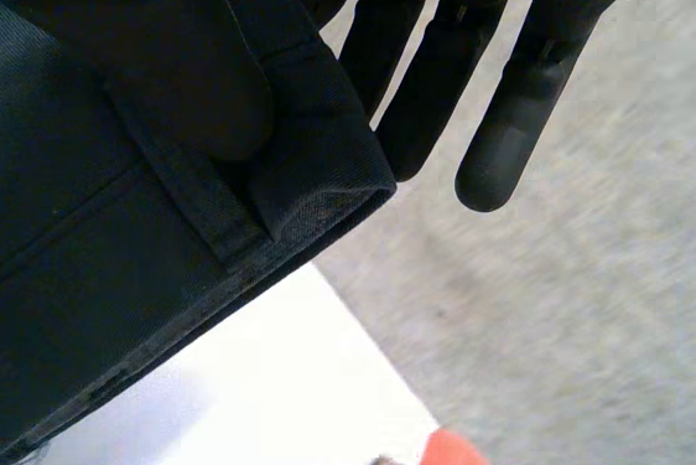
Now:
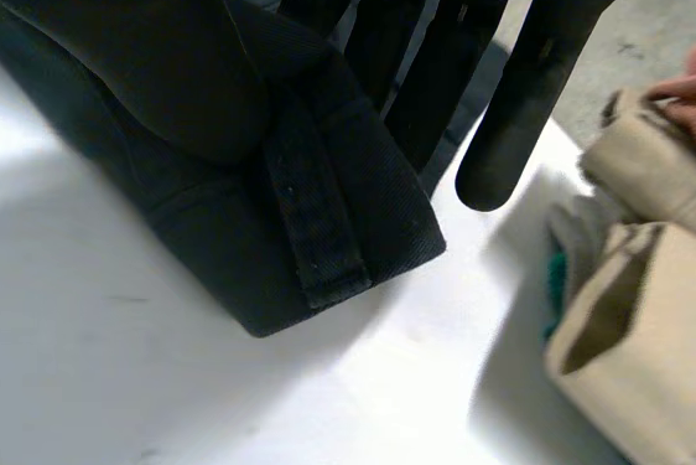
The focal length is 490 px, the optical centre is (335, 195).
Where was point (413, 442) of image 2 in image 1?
out of view
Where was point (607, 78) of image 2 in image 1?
[428, 335]
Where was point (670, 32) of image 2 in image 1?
[471, 308]
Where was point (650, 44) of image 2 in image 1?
[458, 314]
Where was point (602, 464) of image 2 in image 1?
out of view
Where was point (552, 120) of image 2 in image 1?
[386, 363]
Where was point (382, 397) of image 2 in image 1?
out of view
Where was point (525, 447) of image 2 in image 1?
out of view
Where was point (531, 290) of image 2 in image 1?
out of view
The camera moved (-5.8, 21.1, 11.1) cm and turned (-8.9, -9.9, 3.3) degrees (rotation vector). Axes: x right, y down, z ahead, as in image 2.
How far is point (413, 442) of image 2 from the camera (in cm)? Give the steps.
Match in image 1: out of view, so can't triangulate
Estimated depth ~ 13.9 cm
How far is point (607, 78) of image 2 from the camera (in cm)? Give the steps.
Match in image 1: (428, 335)
Lens distortion: small
Without the rotation = (428, 335) rotated by (8.9, 9.9, -3.3) degrees = (521, 252)
Disparity in y = 252 - 78 = 174 px
Pixels from centre = 252 - 195 = 57 px
Depth = (focal length * move down - pixels from centre * move ahead) / disparity = (490 * 21.1 - 57 * 11.1) / 174 = (10339 - 632.7) / 174 = 9706.3 / 174 = 55.8 cm
